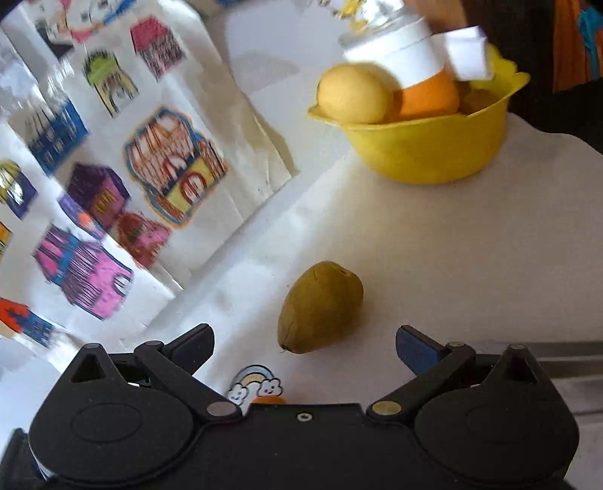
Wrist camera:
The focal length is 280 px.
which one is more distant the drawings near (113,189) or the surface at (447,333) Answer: drawings near (113,189)
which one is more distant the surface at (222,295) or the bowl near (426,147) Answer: surface at (222,295)
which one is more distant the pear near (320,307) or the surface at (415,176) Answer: surface at (415,176)
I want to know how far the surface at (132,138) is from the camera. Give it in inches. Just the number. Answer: 7.7
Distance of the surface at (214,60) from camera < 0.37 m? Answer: yes
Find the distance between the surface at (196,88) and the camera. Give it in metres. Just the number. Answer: 0.210
